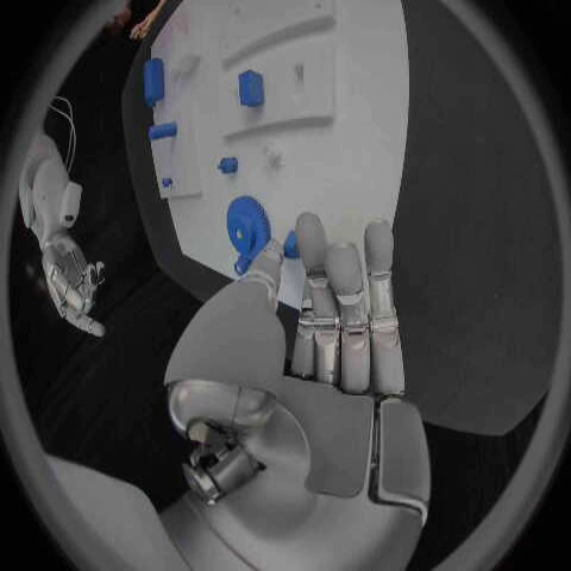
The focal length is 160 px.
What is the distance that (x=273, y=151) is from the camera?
0.385ft

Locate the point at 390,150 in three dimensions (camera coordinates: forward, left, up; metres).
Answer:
(0.084, -0.070, 0.075)

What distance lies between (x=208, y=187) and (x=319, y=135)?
0.15 metres

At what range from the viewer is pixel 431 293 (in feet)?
0.38

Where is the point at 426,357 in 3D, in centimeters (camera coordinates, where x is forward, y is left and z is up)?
(14.7, -16.6, -6.8)

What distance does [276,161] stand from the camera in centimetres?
12.6

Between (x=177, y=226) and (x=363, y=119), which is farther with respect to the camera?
(x=177, y=226)

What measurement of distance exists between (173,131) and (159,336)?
0.82 m

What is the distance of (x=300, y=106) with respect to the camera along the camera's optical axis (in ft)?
0.30

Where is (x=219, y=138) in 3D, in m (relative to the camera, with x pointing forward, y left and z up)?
(0.142, 0.076, 0.131)

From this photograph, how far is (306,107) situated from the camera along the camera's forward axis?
0.293 feet

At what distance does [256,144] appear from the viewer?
12.9cm

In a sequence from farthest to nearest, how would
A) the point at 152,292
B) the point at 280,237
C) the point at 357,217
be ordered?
the point at 152,292, the point at 280,237, the point at 357,217

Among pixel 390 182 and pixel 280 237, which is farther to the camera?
pixel 280 237

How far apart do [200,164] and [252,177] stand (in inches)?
3.65

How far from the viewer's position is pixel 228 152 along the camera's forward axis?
146 mm

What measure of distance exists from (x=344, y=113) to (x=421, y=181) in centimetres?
6.8

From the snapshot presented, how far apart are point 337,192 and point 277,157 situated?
0.183 ft

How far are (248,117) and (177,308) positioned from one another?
0.94 metres

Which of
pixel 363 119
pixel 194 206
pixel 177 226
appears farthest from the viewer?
pixel 177 226

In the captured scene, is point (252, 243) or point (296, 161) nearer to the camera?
point (296, 161)

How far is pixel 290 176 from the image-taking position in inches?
5.12

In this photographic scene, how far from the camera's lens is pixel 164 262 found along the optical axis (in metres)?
0.46
